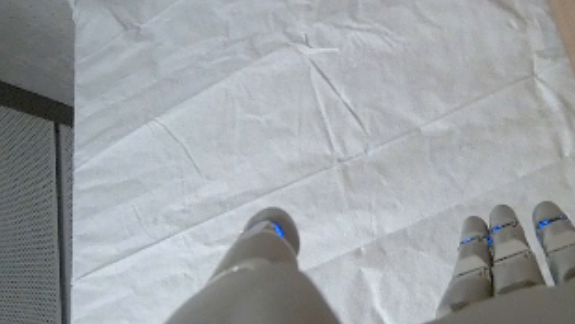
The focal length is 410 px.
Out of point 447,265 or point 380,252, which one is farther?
point 380,252

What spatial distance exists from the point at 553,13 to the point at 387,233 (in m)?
0.345

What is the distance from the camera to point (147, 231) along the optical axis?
2.410ft

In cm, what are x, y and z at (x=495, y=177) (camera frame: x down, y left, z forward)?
(1.7, -25.9, 47.0)

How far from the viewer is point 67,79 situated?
1658 millimetres

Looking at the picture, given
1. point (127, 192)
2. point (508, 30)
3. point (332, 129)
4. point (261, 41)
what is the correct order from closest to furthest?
point (508, 30)
point (332, 129)
point (261, 41)
point (127, 192)

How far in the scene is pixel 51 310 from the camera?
146.9cm

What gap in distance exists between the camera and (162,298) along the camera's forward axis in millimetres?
683

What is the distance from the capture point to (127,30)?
35.65 inches

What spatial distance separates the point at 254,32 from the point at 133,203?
32.1 centimetres

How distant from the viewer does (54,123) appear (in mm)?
1719

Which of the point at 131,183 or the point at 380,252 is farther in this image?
the point at 131,183

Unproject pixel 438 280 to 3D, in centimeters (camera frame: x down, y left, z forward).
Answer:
(13.4, -18.3, 47.2)

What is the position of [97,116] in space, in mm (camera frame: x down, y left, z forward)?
(-71, 316, 876)

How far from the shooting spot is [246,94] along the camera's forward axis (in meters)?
0.703

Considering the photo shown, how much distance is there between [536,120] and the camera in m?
0.461

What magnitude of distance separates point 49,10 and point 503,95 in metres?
1.279

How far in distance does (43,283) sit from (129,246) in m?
0.895

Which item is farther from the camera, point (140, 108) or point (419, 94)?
point (140, 108)

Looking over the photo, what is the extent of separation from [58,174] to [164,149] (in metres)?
1.043

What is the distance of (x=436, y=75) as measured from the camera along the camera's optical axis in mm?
548

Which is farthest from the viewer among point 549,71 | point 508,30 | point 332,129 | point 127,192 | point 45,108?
point 45,108

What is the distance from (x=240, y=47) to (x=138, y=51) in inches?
9.17
